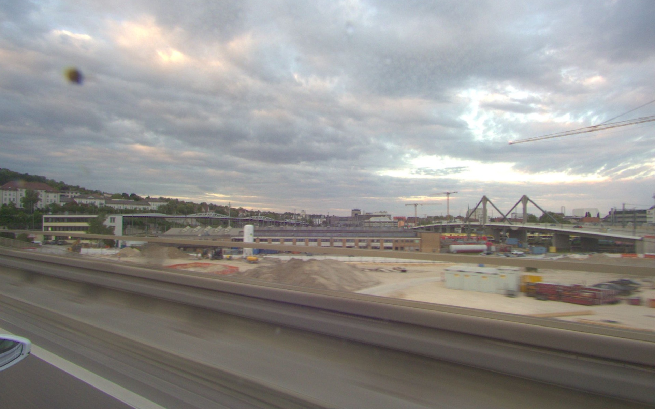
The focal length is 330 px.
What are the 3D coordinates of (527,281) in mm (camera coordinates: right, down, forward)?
(29741, 10069, 49773)

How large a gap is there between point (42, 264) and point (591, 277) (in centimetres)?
9130

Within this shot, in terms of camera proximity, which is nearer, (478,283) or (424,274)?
(478,283)

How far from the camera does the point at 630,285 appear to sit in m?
49.7

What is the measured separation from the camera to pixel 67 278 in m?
5.92

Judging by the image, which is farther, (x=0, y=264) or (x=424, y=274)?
(x=424, y=274)

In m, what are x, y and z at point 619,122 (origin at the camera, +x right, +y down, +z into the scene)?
(60.90, -17.76, 69.99)

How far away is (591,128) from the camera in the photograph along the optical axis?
74435mm

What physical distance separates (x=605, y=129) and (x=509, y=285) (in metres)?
51.2

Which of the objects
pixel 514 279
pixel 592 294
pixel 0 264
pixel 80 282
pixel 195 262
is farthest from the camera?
pixel 195 262

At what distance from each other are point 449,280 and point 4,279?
170 feet

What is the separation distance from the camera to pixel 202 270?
69.5 metres

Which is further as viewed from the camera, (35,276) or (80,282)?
(35,276)

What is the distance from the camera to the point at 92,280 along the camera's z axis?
4.96 meters

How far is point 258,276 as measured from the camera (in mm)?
51990

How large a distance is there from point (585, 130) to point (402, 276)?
54110 mm

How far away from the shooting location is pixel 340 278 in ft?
158

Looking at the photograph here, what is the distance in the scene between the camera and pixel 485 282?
159ft

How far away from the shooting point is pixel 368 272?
7033 cm

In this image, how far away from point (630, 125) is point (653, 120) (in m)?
3.79

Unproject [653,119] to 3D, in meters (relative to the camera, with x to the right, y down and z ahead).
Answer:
(63.17, -17.11, 65.00)

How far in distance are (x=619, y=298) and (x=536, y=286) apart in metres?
13.5

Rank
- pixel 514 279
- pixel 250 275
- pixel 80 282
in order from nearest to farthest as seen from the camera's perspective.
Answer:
pixel 80 282
pixel 514 279
pixel 250 275
